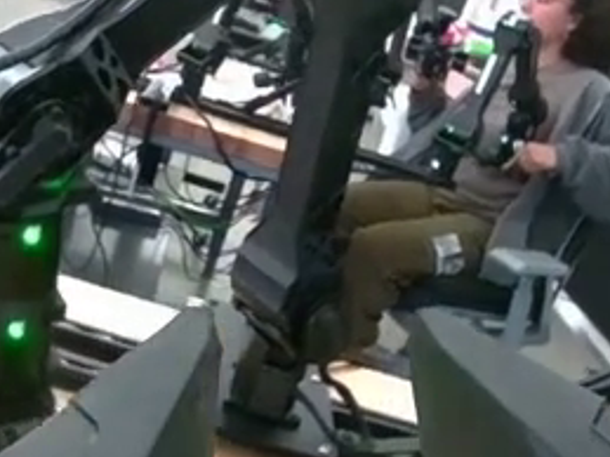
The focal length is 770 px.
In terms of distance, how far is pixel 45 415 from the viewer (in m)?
0.437

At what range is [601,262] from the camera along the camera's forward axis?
3.693 metres

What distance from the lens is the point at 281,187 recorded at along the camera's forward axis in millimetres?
560

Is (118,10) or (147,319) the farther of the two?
(147,319)

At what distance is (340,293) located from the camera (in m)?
0.592

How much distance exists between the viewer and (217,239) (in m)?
2.761

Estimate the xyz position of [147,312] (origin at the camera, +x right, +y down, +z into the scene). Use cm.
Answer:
(-15.4, 8.1, 73.4)

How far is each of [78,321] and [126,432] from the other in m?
0.629

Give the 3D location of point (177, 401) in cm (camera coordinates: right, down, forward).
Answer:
(-1.3, 1.7, 7.5)

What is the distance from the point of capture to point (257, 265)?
579 mm

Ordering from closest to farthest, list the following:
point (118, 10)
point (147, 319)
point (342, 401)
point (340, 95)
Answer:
point (118, 10) < point (340, 95) < point (342, 401) < point (147, 319)

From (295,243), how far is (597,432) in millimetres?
486

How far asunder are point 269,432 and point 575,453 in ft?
1.843

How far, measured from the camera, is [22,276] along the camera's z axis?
1.262 ft

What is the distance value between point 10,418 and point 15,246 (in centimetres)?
10.8

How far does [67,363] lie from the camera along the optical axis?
1.973 feet

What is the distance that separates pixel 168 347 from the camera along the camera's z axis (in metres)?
0.088

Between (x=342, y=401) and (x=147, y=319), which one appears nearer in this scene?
(x=342, y=401)

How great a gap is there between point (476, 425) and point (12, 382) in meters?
0.379

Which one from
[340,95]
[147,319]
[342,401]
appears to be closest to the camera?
[340,95]

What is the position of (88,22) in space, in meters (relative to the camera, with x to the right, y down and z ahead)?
(-0.109, -0.104, 0.375)

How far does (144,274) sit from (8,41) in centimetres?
219.5
